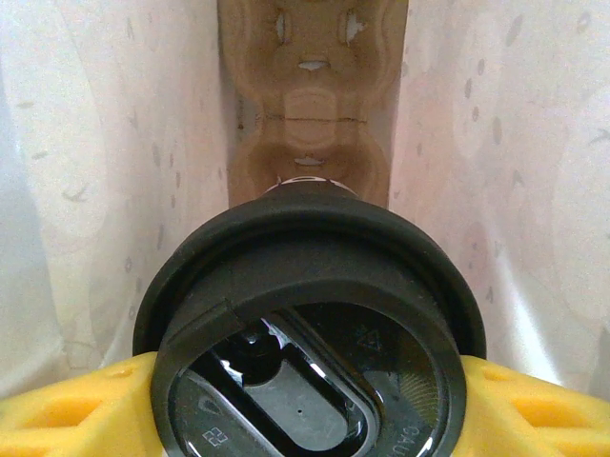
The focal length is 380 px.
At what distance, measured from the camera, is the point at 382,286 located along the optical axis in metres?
0.071

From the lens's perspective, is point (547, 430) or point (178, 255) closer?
point (547, 430)

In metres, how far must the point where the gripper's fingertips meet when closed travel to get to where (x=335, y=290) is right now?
0.035

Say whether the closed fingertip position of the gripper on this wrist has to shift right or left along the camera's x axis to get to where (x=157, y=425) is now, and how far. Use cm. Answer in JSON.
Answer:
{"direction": "left", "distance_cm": 3.3}

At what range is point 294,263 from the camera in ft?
0.242

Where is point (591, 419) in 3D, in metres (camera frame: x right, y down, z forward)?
(0.049, 0.032, 0.064)

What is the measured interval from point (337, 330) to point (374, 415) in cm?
2.2

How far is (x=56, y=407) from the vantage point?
7.1cm

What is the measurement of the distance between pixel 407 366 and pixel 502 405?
1.8cm

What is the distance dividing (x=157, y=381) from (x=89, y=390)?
1.3 cm

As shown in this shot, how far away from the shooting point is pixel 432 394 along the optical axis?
0.256 ft

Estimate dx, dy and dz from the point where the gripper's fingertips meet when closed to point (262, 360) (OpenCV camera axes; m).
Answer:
(-0.009, -0.009, -0.016)

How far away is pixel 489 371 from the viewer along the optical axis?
81 mm

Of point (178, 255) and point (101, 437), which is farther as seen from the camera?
point (178, 255)

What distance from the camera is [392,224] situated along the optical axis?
80mm

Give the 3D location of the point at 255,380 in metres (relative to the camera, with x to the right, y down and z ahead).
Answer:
(-0.010, 0.031, 0.078)

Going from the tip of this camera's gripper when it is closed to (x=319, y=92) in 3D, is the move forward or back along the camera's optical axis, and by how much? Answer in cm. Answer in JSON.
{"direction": "forward", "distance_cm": 13.9}

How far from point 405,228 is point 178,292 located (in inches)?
2.11

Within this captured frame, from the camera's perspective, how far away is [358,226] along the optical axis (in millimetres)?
80

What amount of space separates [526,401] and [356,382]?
0.032m

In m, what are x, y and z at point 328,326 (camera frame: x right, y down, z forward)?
(0.005, 0.019, 0.076)

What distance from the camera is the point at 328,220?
80mm

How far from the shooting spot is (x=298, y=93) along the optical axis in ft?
0.759

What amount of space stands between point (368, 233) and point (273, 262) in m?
0.022
